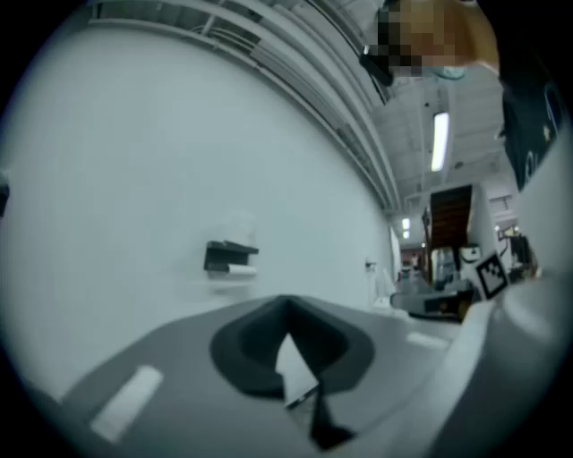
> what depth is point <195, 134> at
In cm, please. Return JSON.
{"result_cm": 42.8}
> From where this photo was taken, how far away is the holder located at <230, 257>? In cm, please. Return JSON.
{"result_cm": 47.4}
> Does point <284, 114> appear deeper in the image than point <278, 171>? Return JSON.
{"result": true}
